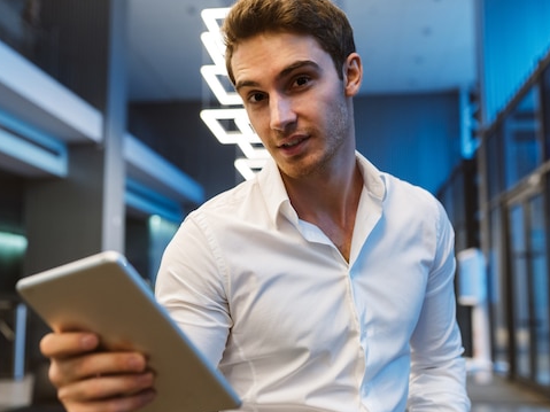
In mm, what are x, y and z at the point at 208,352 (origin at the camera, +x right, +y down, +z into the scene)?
(-96, 213, 965)

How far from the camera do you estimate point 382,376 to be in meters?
1.09

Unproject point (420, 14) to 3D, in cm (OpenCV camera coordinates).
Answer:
(71, -93, 330)

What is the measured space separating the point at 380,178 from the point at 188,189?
4.38ft

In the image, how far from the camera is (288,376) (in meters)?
1.03

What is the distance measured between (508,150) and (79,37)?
549 cm

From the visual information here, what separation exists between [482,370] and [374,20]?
7.02 metres

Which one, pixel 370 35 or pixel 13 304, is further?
pixel 13 304

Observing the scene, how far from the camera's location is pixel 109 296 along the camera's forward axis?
1.99 feet

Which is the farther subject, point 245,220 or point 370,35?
point 370,35

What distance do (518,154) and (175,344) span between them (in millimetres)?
7100

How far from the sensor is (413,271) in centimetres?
115

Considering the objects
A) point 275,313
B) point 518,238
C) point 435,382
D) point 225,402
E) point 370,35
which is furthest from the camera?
point 518,238

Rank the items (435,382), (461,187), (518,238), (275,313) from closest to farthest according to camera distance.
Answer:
1. (275,313)
2. (435,382)
3. (461,187)
4. (518,238)

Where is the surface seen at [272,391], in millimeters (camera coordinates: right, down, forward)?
(-4, 286, 1029)

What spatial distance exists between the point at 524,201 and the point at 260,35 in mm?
6604

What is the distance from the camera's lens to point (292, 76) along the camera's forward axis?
1.03m

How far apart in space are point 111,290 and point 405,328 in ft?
2.12

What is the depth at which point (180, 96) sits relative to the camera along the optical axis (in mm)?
2628

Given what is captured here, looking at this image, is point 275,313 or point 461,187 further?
point 461,187

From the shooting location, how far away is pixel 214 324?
975 millimetres

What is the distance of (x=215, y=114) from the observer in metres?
1.87

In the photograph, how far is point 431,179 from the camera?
7.16 feet
